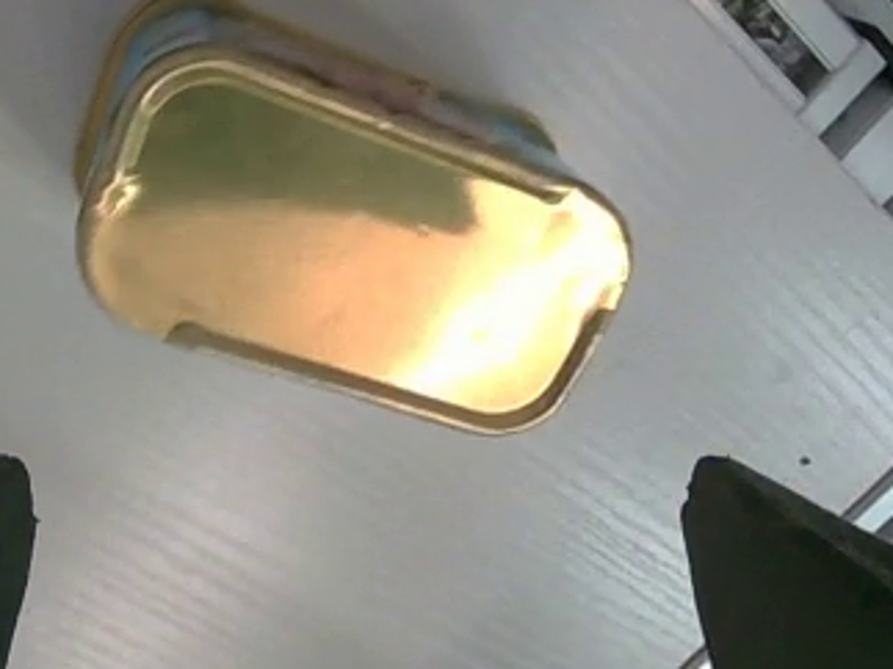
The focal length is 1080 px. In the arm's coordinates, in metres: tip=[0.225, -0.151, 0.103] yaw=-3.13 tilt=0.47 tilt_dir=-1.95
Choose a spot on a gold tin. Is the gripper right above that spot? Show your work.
Gold tin: at (341, 222)
Spot straight below the gripper: (309, 334)
Gap right in the image ≈ 0.006 m
Gap up in the image ≈ 0.020 m
Image right, in the arm's axes = (cos(yaw), sin(yaw)) = (cos(-3.13), sin(-3.13)) = (-1.000, -0.012)
Image up, in the arm's axes = (-sin(yaw), cos(yaw)) = (0.012, -1.000)
Move = gap right * image right + gap up * image up = 0.006 * (-1.000, -0.012) + 0.020 * (0.012, -1.000) = (-0.006, -0.020) m
New position = tip + move = (0.225, -0.151) + (-0.006, -0.020) = (0.219, -0.171) m
Length of the move = sqrt((-0.006)^2 + (-0.020)^2) = 0.021 m
Lined up (within 0.02 m)? 0.021 >= 0.02, so no
